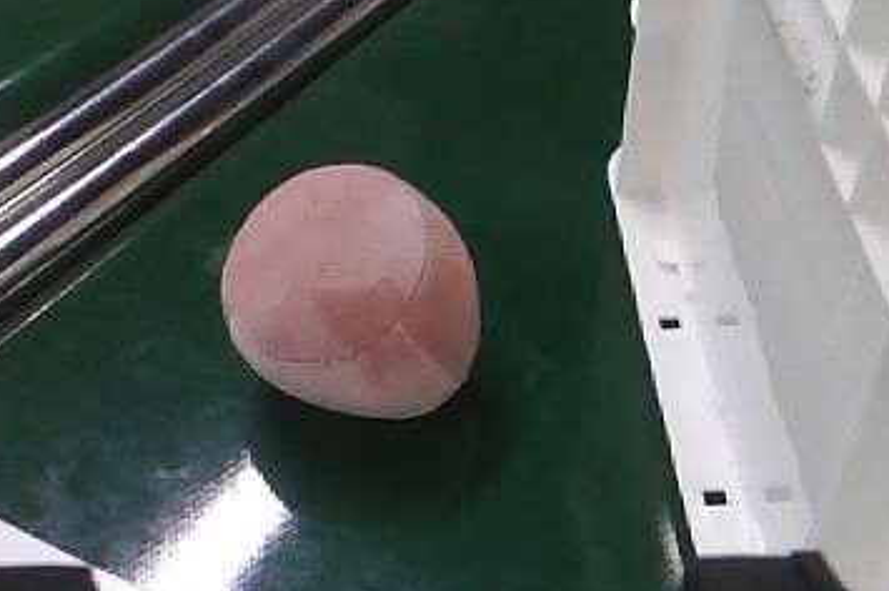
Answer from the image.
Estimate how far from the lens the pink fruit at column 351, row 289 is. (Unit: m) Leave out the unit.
0.386
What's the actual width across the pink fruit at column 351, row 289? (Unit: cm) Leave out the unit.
8.4
